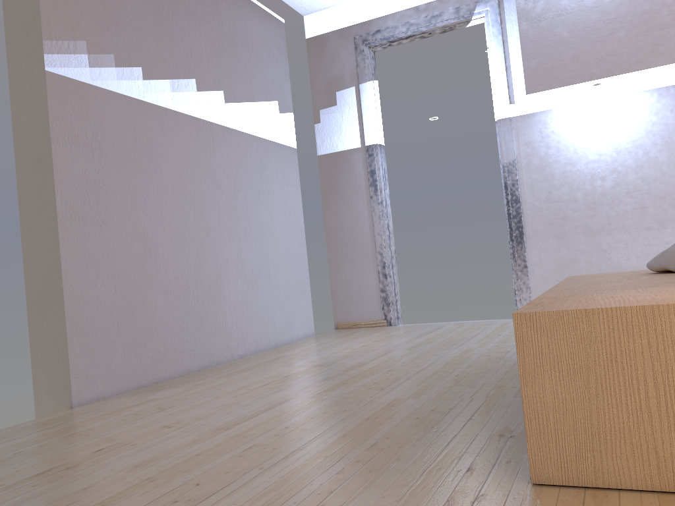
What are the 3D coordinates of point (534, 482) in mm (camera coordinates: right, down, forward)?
(349, 406, 1033)

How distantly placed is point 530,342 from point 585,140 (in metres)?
2.96

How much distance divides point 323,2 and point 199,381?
2969mm

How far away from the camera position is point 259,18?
381 centimetres

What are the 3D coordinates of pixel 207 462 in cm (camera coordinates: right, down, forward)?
(-30, 49, 136)

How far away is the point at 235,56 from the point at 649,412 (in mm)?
3136

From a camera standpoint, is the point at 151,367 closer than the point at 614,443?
No

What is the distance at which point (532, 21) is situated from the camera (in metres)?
3.52

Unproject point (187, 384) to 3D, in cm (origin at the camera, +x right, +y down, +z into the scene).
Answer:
(-65, 57, 252)

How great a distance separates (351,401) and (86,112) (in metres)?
1.63

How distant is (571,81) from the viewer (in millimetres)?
3430

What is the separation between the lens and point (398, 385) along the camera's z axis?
2.03 meters

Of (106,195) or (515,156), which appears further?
(515,156)

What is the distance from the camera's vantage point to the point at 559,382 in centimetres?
101

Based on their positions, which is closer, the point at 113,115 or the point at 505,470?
the point at 505,470

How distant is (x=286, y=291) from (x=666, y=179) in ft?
7.79

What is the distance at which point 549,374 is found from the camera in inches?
40.2

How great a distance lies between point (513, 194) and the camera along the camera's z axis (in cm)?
379

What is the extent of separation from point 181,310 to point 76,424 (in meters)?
0.96

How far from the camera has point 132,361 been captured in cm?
252

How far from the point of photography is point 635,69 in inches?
129

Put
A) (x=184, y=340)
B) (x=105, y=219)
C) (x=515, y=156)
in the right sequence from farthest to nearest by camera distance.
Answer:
(x=515, y=156) → (x=184, y=340) → (x=105, y=219)

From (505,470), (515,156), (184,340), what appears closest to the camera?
(505,470)
